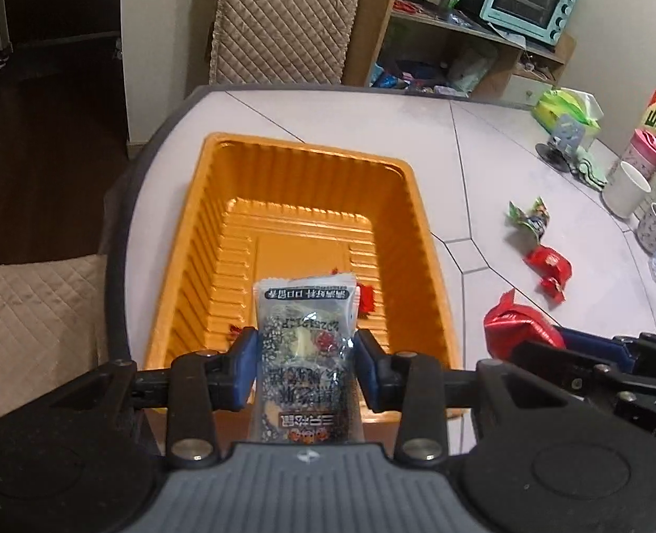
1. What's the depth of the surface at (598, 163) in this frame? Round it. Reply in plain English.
The distance between the lens and the surface at (598, 163) is 0.75 metres.
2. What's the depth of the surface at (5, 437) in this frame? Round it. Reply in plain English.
The distance between the lens and the surface at (5, 437) is 0.05 metres.
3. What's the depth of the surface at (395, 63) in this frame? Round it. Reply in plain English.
The distance between the lens and the surface at (395, 63) is 1.34 metres.
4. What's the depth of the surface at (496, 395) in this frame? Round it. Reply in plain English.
The distance between the lens and the surface at (496, 395) is 0.08 metres.
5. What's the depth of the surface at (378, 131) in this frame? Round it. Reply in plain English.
The distance between the lens and the surface at (378, 131) is 0.57 metres.
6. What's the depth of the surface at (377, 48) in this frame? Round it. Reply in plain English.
The distance between the lens and the surface at (377, 48) is 1.01 metres.
